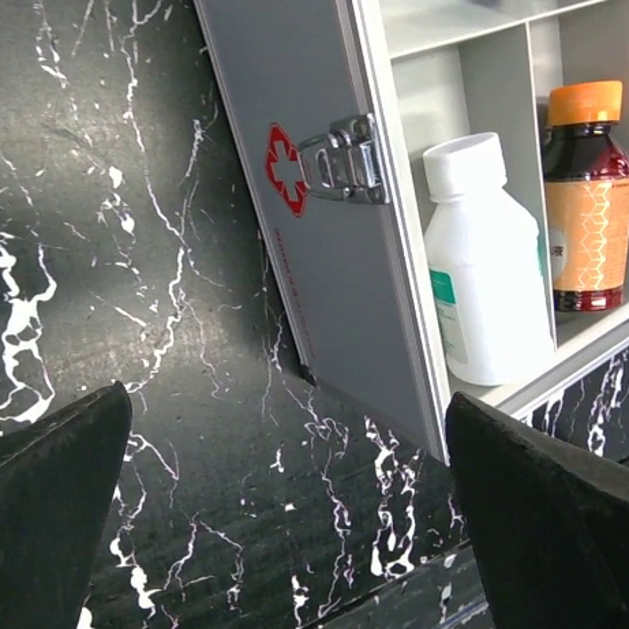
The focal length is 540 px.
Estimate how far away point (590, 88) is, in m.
0.223
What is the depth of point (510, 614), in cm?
10.3
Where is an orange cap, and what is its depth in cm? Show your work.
Location: (592, 101)
Opposite edges: (582, 84), (586, 122)
Apparent size = sqrt((586 - 582)**2 + (122 - 84)**2) = 38 px
True size ~ 1.6 cm
Depth = focal length * true size / apparent size = 540 * 1.6 / 38 = 22.7 cm
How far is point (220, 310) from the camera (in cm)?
28.4
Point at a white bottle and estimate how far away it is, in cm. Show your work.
Location: (480, 238)
Opposite edges: (468, 136), (501, 384)
Apparent size = sqrt((501 - 468)**2 + (384 - 136)**2) = 250 px
True size ~ 10.2 cm
Depth = focal length * true size / apparent size = 540 * 10.2 / 250 = 22.0 cm
